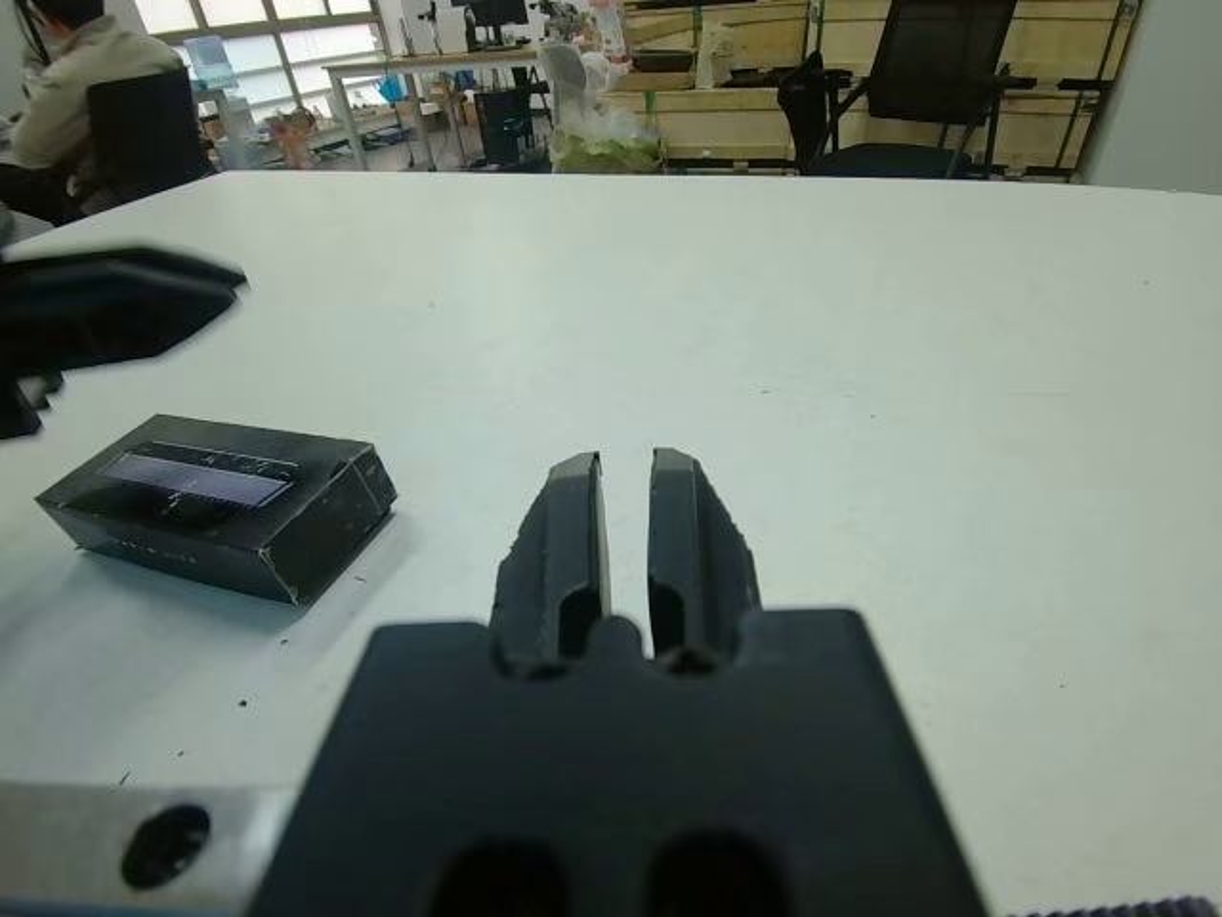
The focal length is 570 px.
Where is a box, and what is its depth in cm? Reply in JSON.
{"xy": [252, 511], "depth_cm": 18.2}
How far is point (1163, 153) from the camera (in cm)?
185.1
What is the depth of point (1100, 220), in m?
0.449
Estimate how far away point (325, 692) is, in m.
0.158
